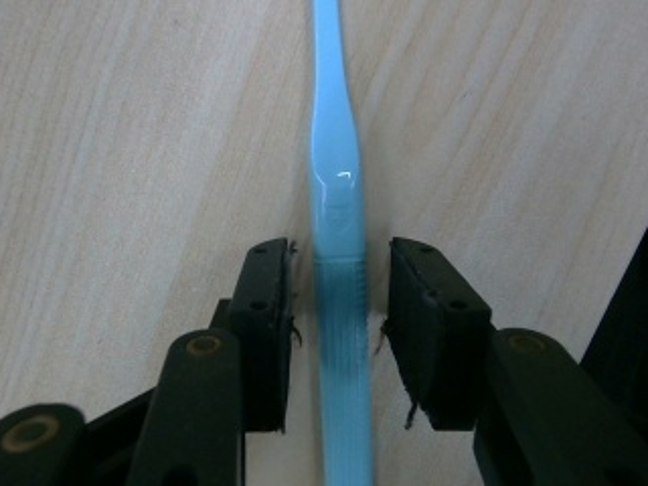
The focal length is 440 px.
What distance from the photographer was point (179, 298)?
0.368ft

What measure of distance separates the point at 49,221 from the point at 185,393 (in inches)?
2.95

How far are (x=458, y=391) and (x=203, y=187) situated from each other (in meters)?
0.073

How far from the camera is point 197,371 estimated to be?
0.060m

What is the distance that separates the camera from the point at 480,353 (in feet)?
0.237

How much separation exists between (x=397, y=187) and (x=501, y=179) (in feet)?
0.087

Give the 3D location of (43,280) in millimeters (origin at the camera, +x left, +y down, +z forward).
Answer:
(72, 10, 109)

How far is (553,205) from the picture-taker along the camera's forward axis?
116 millimetres

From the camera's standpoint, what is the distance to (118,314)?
11.2 centimetres

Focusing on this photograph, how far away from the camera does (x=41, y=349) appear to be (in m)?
0.111

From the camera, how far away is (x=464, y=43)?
0.352 feet

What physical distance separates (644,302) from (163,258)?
0.596ft

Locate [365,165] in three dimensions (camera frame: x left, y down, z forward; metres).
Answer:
(-0.010, -0.019, 0.110)

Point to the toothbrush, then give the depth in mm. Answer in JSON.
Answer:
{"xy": [341, 304], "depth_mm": 101}

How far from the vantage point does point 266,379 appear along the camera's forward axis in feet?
0.233
